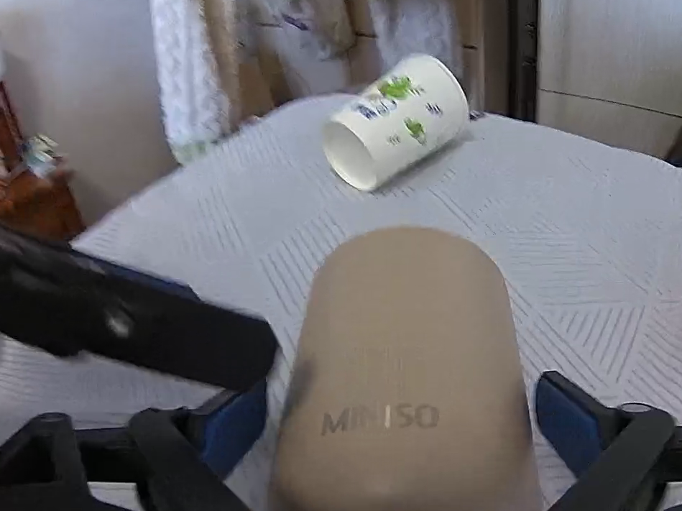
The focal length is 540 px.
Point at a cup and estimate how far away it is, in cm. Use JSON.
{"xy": [414, 109], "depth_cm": 32.3}
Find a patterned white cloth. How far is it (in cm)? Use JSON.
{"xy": [614, 249], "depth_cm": 28.0}
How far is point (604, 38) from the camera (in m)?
0.844
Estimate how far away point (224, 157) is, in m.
0.395
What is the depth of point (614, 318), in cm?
23.8
